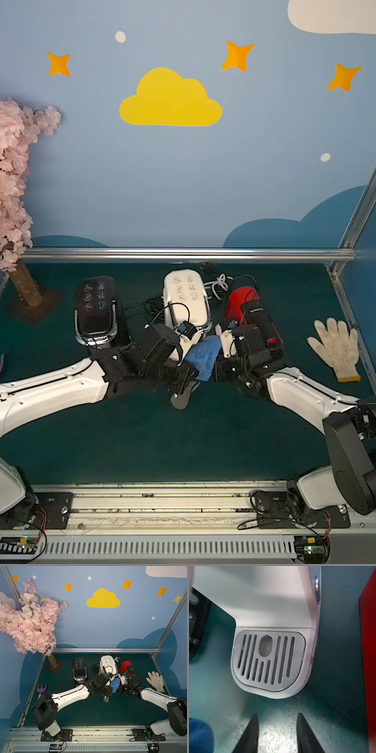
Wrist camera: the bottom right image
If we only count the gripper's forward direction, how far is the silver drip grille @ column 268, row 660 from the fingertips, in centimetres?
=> approx. 7.6 cm
